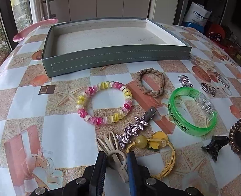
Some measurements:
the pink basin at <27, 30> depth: 877 millimetres
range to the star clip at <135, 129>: 139 millimetres
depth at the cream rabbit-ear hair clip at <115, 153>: 123 millimetres
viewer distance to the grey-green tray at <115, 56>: 216 millimetres
